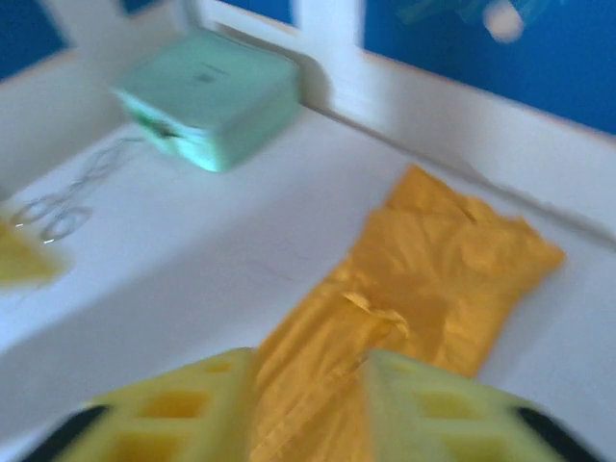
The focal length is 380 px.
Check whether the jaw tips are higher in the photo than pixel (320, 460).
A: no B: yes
B
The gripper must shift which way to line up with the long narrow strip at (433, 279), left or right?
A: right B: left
A
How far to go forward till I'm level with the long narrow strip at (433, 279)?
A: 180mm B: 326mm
B
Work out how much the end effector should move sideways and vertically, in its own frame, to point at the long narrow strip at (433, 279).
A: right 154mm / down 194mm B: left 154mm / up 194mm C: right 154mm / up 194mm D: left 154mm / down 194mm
A
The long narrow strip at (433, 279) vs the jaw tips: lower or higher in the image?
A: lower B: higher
B
